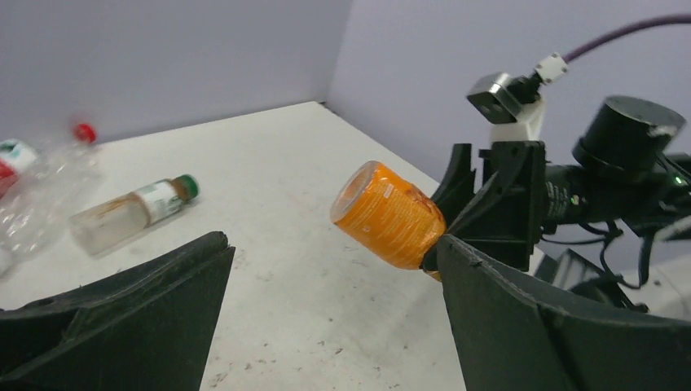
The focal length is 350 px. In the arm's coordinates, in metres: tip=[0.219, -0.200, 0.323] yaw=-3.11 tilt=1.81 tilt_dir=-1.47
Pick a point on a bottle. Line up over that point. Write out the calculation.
Bottle: at (108, 223)
Going straight down, the gripper lands: below the picture
Offset right in the picture ≈ -0.234 m
Offset up in the picture ≈ 0.225 m
Picture right, in the arm's axes = (cos(yaw), sin(yaw)) = (cos(-3.11), sin(-3.11)) = (-1.000, -0.032)
Picture up, in the arm's axes = (-sin(yaw), cos(yaw)) = (0.032, -1.000)
Move = offset right × picture right + offset up × picture up = -0.234 × (-1.000, -0.032) + 0.225 × (0.032, -1.000) = (0.241, -0.218) m
New position = tip + move = (0.219, -0.200) + (0.241, -0.218) = (0.460, -0.418) m
Distance to move = √(0.241² + (-0.218)²) = 0.325 m
Lined up before moving (within 0.02 m)? 0.325 ≥ 0.02, so no
